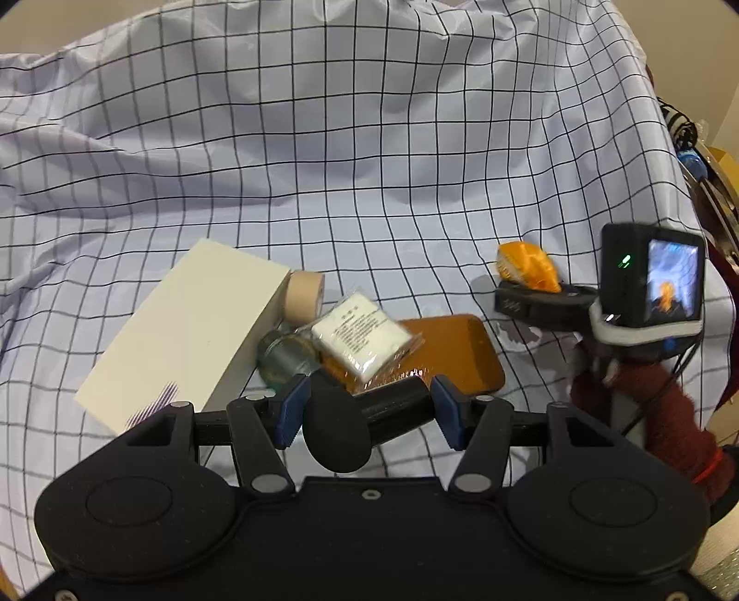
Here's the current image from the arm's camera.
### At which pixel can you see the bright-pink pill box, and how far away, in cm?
bright-pink pill box not found

### Locate a flat cream rectangular cardboard box and estimate the distance from the camera (cm).
x=185, y=333, 21 centimetres

### Depth ordering question: the spot at x=411, y=269 in front of the spot at x=185, y=344 relative to the camera?
no

### What distance is the spot at x=508, y=26 from the camera at? A rough figure will do.
about 29 centimetres

